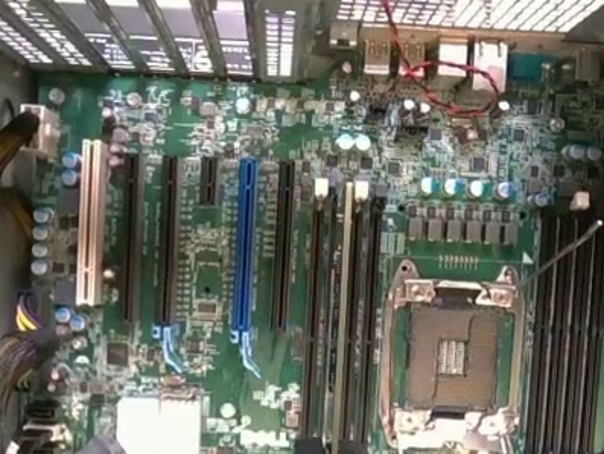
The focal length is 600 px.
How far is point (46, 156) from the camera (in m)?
0.31
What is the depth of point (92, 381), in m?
0.32
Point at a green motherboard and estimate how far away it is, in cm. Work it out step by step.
Pixel: (274, 217)
Edges: (37, 294), (530, 294)
Apparent span = 530 - 37 = 493 px
Physical span ~ 26.1 cm
Distance from the camera = focal length * physical span / apparent span = 600 * 26.1 / 493 = 31.8 cm
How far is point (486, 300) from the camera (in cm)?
32.1
